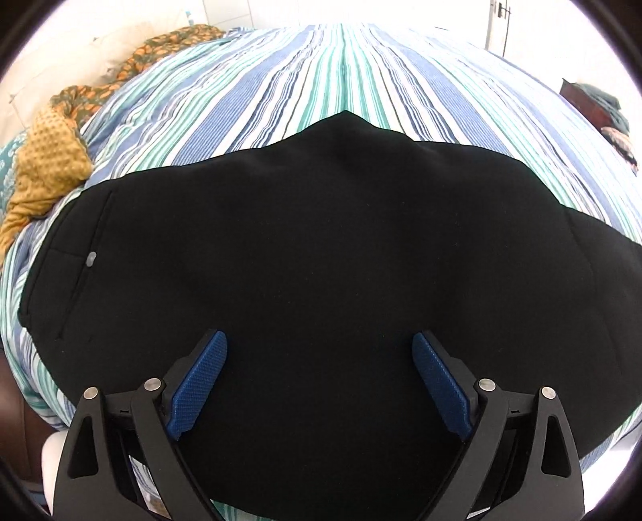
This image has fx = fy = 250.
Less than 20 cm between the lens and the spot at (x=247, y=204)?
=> yes
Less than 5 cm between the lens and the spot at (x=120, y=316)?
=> no
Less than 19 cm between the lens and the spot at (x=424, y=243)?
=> yes
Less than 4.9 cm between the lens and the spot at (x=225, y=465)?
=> no
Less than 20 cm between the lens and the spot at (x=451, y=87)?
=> no
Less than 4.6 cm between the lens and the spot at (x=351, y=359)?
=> no
